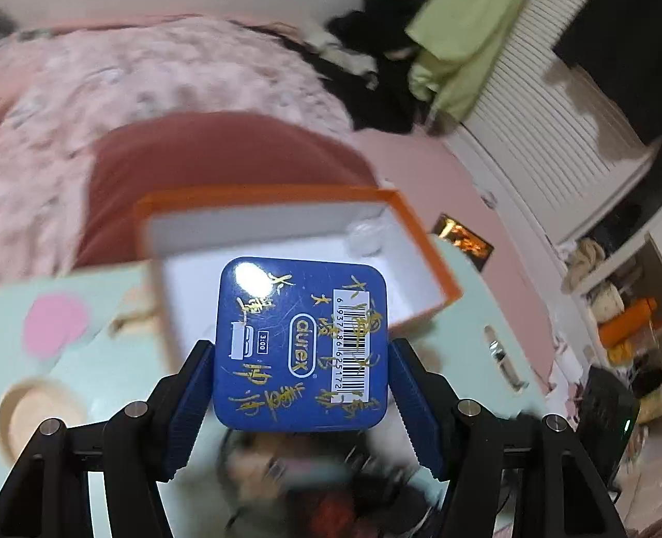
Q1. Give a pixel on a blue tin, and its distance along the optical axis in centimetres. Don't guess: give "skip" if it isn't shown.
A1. 300,344, 9 centimetres

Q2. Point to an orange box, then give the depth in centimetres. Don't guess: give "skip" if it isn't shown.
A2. 426,241, 28 centimetres

